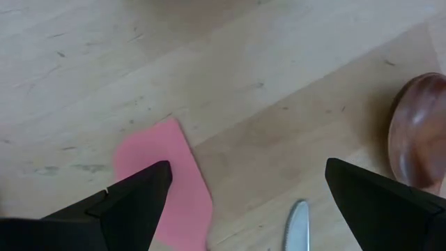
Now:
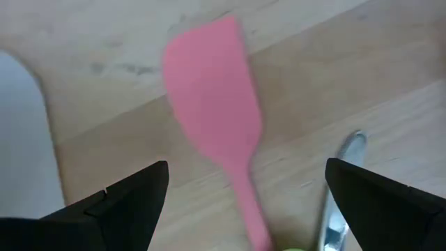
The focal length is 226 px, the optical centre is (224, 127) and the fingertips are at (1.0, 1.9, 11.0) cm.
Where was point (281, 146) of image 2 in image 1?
[232, 222]
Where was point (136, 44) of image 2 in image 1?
[89, 145]
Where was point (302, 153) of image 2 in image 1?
[253, 225]
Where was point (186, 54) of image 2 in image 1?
[137, 151]
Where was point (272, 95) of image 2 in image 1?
[218, 178]
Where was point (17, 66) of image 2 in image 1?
out of view
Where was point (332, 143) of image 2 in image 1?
[279, 213]
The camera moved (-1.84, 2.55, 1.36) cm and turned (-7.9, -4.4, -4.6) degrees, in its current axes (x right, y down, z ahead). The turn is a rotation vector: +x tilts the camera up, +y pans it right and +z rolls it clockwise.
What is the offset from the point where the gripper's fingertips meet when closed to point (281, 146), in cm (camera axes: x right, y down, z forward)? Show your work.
Same point in image 1: (232, 222)
Lens distortion: small
Corrected for the turn = (232, 222) rotated by (7.9, 4.4, 4.6) degrees = (243, 188)
Parallax in y = 188 - 146 = 42 px
Pixels from centre = 188 - 127 = 61 px
Depth = (focal length * move down - pixels from centre * move ahead) / parallax = (226 * 2.55 - 61 * 1.36) / 42 = (576.3 - 82.96) / 42 = 493.34 / 42 = 11.7 cm
Right of the camera = (x - centre x) * depth / focal length = (281 - 224) * 11.7 / 226 = 3.0 cm
Down from the camera = (y - centre y) * depth / focal length = (146 - 127) * 11.7 / 226 = 1.0 cm
From the fingertips = (right, down, depth) - fingertips = (3.0, 1.0, 11.7) - (1.0, 1.9, 11.0) = (2.0, -0.9, 0.7) cm
Between the fingers? maybe
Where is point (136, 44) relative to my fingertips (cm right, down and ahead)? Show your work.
Same point in image 1: (89, 145)
Lens distortion: small
Corrected for the turn = (89, 145) rotated by (7.9, 4.4, 4.6) degrees = (112, 104)
Parallax in y = 104 - 44 = 60 px
Pixels from centre = 104 - 127 = -23 px
Depth = (focal length * move down - pixels from centre * move ahead) / parallax = (226 * 2.55 - (-23) * 1.36) / 60 = (576.3 - (-31.28)) / 60 = 607.58 / 60 = 10.1 cm
Right of the camera = (x - centre x) * depth / focal length = (136 - 224) * 10.1 / 226 = -3.9 cm
Down from the camera = (y - centre y) * depth / focal length = (44 - 127) * 10.1 / 226 = -3.7 cm
From the fingertips = (right, down, depth) - fingertips = (-3.9, -3.7, 10.1) - (1.0, 1.9, 11.0) = (-4.9, -5.6, -0.9) cm
Between the fingers? no
